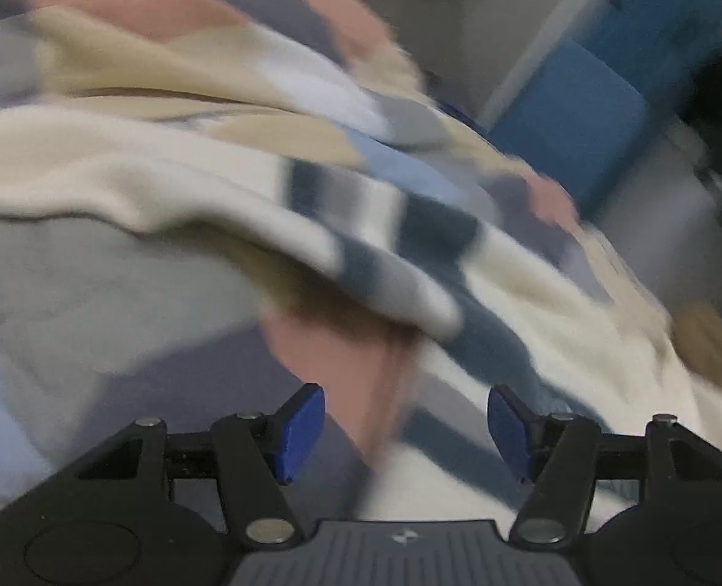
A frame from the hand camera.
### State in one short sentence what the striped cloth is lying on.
The striped cloth is lying on a multicoloured cover.

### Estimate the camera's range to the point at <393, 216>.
38.4 cm

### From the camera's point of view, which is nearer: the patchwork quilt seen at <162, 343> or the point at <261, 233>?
the patchwork quilt seen at <162, 343>

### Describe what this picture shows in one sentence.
A black gripper with blue pads is in front of rumpled bedding, with a cream blanket with dark and grey stripes lying over a cover in patches of grey, pink, yellow and blue.

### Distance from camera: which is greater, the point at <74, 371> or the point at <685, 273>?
the point at <685, 273>

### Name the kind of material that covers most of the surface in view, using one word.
Fabric

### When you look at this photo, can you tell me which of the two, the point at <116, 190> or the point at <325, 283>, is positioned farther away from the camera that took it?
the point at <325, 283>

